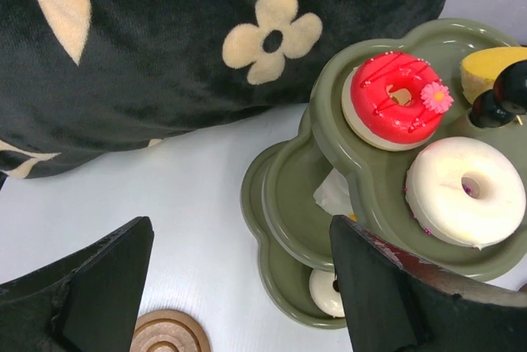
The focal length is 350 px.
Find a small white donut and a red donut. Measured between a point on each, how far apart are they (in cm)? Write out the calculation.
Small white donut: pixel (325, 294), depth: about 40.8 cm
Red donut: pixel (394, 124), depth: about 21.8 cm
Offset in the image plane: about 16.7 cm
Depth offset = 40.8 - 21.8 = 19.0 cm
Straight-line distance = sqrt(offset in the image plane^2 + depth offset^2) = sqrt(16.7^2 + 19.0^2) = 25.3 cm
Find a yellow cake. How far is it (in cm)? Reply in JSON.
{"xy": [483, 64], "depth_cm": 24.5}
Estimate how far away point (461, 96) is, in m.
0.25
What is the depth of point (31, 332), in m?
0.07
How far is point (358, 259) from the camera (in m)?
0.11
